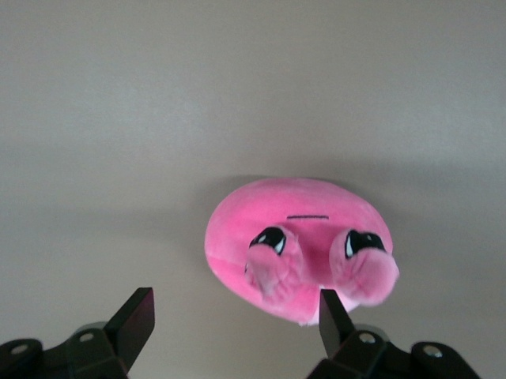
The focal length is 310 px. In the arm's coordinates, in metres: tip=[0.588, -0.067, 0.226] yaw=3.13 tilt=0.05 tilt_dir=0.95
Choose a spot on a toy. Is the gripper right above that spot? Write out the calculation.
Toy: pixel (297, 238)
Where the gripper would land: (243, 270)
Gap right in the picture ≈ 0.041 m
Gap up in the picture ≈ 0.016 m
Picture right, in the arm's axes = (cos(yaw), sin(yaw)) = (cos(3.13), sin(3.13)) = (-1.000, 0.012)
Picture up, in the arm's axes = (-sin(yaw), cos(yaw)) = (-0.012, -1.000)
Move = gap right * picture right + gap up * picture up = 0.041 * (-1.000, 0.012) + 0.016 * (-0.012, -1.000) = (-0.041, -0.016) m
New position = tip + move = (0.588, -0.067) + (-0.041, -0.016) = (0.547, -0.083) m
Distance to move = sqrt((-0.041)^2 + (-0.016)^2) = 0.044 m
Lined up (within 0.02 m)? 0.044 >= 0.02, so no
